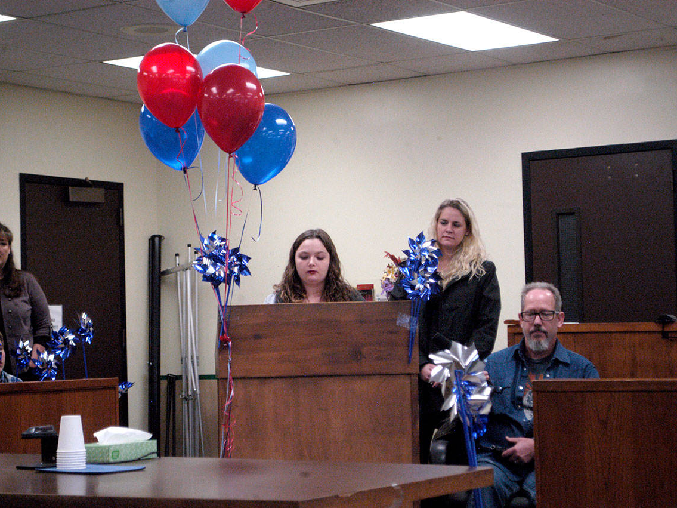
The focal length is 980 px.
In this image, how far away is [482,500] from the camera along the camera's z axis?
3.46 m

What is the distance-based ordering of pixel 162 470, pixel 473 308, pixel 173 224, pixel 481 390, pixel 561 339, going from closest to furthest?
1. pixel 162 470
2. pixel 481 390
3. pixel 473 308
4. pixel 561 339
5. pixel 173 224

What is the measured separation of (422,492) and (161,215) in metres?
6.54

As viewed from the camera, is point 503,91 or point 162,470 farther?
point 503,91

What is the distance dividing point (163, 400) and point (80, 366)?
0.86m

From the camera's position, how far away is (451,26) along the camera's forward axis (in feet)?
19.2

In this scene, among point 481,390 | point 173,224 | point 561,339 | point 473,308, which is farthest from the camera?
point 173,224

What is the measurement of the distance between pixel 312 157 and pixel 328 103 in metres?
0.43

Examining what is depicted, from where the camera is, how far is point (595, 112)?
650cm

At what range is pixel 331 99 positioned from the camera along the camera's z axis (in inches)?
294

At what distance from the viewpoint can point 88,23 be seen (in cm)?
555

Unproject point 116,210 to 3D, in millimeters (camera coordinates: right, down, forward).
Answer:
(-1764, -346, 7750)

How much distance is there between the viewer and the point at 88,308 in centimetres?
750

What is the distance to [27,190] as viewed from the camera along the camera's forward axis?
23.2 feet

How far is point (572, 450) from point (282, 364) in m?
0.97

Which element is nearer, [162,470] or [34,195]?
[162,470]

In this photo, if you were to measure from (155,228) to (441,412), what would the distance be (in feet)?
15.8

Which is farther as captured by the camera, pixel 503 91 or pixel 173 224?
pixel 173 224

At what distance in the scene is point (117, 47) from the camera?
241 inches

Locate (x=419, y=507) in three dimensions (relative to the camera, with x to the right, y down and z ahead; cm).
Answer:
(26, 81, 314)

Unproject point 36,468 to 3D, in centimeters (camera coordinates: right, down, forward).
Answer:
(-71, 50, 227)

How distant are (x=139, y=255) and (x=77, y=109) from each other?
1.27 metres

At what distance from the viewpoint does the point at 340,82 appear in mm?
7267
